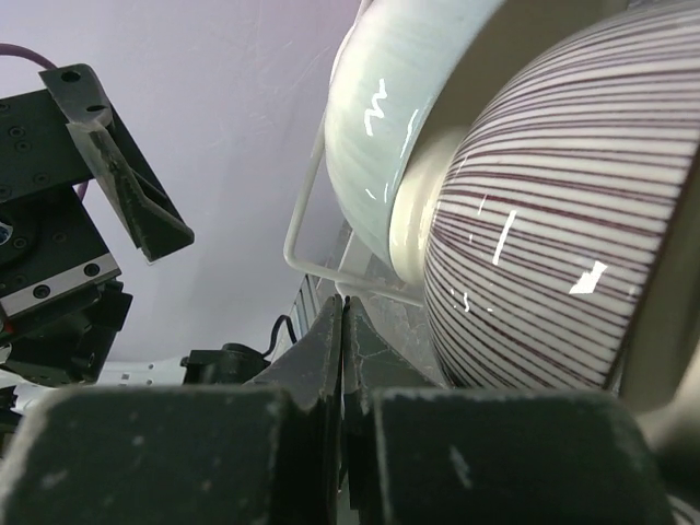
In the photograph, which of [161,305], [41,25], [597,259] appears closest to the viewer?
[597,259]

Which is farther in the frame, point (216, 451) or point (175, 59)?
point (175, 59)

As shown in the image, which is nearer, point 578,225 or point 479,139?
point 578,225

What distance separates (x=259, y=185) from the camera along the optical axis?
669 millimetres

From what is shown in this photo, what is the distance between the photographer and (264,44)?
595mm

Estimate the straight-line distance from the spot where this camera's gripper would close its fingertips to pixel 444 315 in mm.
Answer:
64

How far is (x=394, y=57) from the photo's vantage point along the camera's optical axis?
0.336 feet

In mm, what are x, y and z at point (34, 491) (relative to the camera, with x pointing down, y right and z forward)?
(16, -22, 30)

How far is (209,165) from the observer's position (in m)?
0.64

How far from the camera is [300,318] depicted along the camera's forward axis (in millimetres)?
698

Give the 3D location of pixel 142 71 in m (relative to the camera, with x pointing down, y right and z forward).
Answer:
(-0.263, -0.283, 0.578)

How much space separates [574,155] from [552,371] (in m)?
0.03

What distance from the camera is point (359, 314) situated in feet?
0.41

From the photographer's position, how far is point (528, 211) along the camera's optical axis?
6.9 cm

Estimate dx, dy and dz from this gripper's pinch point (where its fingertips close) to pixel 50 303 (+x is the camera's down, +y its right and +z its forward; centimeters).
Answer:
(0.0, -12.8, 3.4)

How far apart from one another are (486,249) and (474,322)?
14 mm

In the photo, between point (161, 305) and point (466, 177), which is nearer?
point (466, 177)

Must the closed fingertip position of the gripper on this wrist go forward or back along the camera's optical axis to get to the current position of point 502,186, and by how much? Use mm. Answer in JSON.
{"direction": "back", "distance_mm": 73}

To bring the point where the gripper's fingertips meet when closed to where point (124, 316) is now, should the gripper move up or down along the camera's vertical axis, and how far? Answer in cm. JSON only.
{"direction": "down", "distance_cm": 2.3}

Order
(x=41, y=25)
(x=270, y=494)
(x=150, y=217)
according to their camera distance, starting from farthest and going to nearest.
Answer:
(x=41, y=25) → (x=150, y=217) → (x=270, y=494)

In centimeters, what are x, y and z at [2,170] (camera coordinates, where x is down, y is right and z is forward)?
(-4.0, -14.8, 18.0)

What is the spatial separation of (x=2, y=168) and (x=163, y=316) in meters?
0.58

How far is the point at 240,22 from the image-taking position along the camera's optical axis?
22.81 inches

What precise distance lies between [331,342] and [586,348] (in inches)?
2.24

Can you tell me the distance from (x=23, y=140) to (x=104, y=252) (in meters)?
0.06

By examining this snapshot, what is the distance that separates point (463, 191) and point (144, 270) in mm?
696

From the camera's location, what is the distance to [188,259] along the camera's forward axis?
2.275 feet
